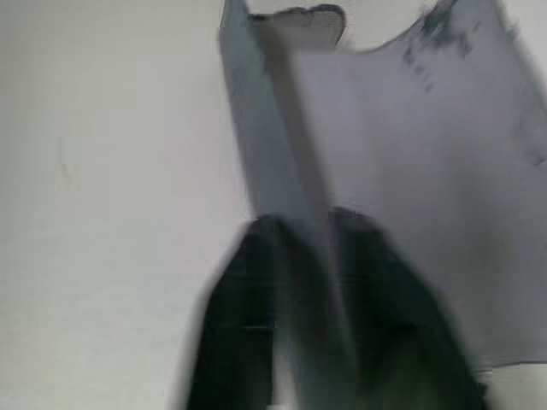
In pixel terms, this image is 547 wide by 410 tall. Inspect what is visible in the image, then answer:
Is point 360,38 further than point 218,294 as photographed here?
Yes

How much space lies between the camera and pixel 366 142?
152 mm

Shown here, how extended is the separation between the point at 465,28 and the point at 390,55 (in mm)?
35

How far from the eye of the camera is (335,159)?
0.146 m

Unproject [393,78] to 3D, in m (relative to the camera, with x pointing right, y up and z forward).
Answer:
(0.061, 0.064, 0.165)

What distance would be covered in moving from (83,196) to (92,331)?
5.0 centimetres

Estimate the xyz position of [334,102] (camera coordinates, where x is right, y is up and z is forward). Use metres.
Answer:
(0.030, 0.049, 0.156)

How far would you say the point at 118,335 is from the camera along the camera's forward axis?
0.374 feet

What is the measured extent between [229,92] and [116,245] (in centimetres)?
7.8

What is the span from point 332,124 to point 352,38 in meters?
0.057

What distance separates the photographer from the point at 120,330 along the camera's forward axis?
0.115 m

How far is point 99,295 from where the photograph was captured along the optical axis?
11.7cm

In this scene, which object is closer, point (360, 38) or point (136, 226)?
point (136, 226)

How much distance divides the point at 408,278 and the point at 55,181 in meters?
0.128

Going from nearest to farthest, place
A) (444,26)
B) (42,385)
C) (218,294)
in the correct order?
(218,294), (42,385), (444,26)

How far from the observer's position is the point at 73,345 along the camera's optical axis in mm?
111

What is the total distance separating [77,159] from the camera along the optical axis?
132 mm

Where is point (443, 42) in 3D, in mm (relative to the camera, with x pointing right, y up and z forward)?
(79, 76, 153)

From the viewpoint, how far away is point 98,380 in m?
0.109

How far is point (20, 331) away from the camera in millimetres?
111

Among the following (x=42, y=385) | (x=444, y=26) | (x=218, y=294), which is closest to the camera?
(x=218, y=294)

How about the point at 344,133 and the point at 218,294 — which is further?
the point at 344,133
